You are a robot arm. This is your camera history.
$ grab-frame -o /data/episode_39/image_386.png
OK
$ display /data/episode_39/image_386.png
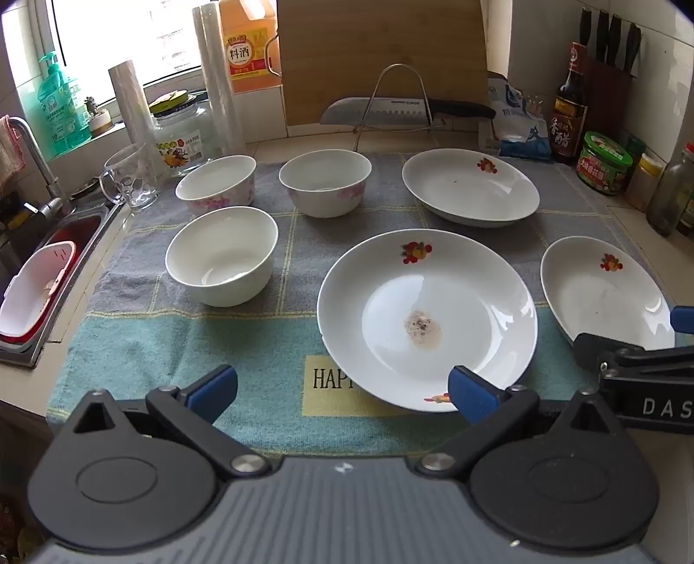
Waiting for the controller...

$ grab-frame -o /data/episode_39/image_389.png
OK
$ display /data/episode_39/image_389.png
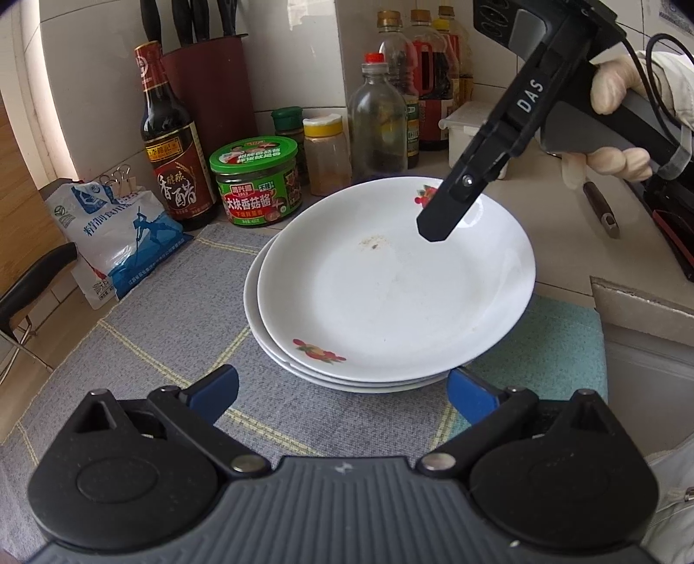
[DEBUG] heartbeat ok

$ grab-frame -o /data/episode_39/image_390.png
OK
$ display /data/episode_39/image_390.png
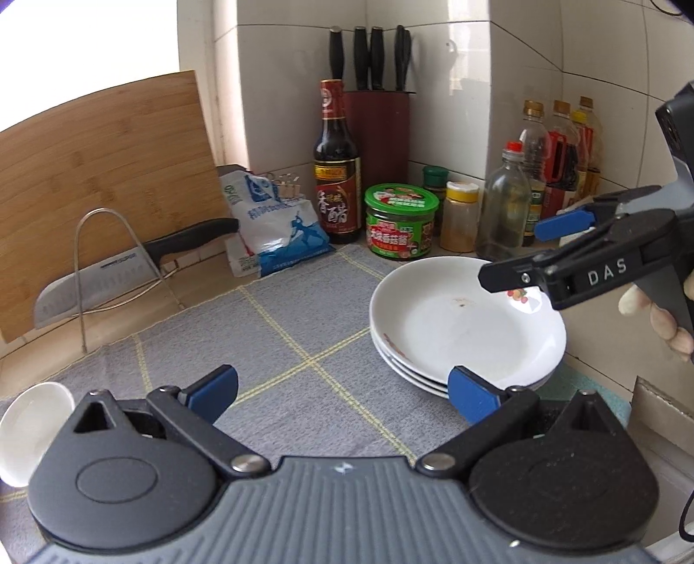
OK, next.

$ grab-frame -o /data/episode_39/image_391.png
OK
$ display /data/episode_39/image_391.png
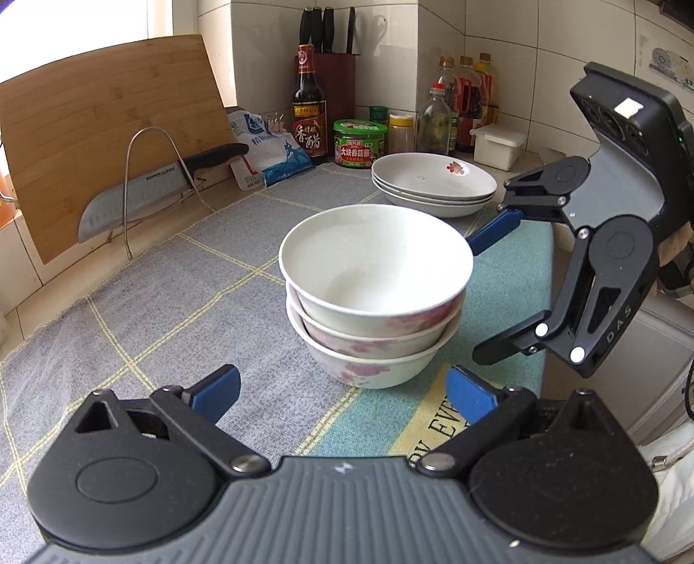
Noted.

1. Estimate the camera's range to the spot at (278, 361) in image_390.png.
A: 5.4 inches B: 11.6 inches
B
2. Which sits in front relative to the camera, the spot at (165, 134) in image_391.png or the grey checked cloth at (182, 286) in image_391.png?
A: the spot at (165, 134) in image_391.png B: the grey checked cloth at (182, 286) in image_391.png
B
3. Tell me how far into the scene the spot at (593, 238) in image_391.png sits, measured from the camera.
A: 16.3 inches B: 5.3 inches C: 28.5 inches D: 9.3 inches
B
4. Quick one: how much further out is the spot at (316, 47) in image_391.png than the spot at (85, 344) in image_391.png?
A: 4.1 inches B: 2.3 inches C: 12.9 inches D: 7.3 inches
C
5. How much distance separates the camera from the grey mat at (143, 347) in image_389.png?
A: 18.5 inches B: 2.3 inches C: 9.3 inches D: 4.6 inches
C
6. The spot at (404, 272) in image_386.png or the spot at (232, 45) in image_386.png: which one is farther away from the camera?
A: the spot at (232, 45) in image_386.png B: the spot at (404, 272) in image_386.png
A
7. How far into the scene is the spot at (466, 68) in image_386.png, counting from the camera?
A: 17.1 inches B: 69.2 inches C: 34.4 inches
A
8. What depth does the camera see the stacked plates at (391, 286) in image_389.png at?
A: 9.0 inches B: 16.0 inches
A
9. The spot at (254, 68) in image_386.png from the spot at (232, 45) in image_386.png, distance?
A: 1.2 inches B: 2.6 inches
B
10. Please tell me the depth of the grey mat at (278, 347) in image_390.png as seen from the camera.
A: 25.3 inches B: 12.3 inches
B
